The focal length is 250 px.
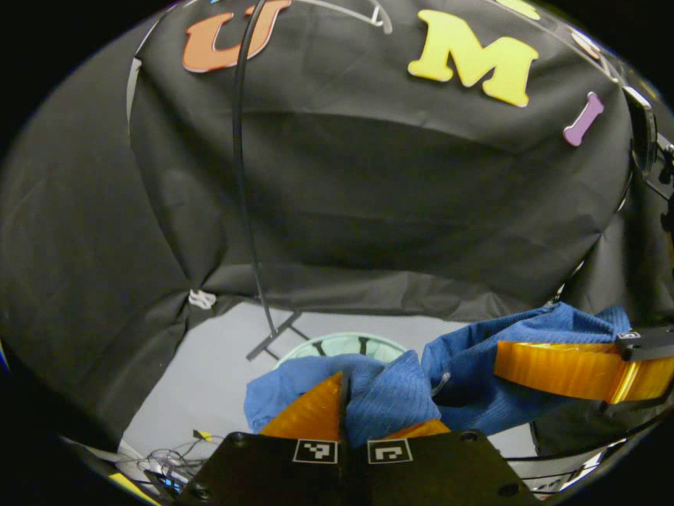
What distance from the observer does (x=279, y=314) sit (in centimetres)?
103.4

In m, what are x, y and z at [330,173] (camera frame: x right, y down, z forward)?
(-0.020, -0.232, 0.611)

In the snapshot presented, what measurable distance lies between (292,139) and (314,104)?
0.11 meters

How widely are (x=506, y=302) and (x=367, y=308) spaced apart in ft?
2.04

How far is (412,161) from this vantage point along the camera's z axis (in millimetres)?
565

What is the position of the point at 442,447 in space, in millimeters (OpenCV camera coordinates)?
(36, 78, 55)

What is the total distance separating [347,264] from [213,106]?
2.294ft

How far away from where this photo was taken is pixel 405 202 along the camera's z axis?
2.129 feet

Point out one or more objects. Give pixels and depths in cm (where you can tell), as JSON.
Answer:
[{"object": "thin black rack pole", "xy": [241, 177], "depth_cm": 45.4}, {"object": "blue ribbed garment", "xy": [472, 370]}]

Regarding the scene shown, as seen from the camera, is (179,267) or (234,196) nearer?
(234,196)

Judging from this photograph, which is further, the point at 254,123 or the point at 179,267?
the point at 179,267

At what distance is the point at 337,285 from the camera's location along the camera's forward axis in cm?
93.1

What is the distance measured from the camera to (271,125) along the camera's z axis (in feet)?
1.71

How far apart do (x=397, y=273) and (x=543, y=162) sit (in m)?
0.66

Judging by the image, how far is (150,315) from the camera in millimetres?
809

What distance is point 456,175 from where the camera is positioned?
1.866 ft

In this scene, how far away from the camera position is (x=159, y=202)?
648 millimetres

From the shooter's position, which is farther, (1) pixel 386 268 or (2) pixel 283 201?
(1) pixel 386 268
